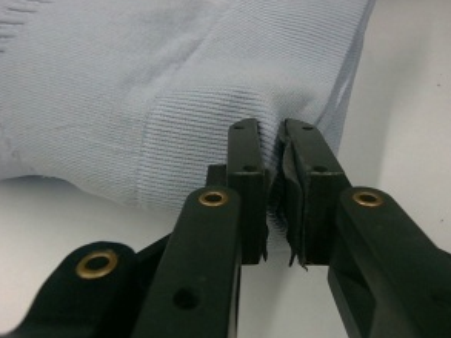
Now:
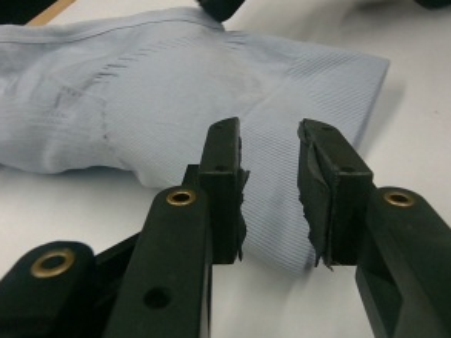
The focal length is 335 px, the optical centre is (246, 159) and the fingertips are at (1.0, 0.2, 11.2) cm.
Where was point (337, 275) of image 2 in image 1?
[312, 275]
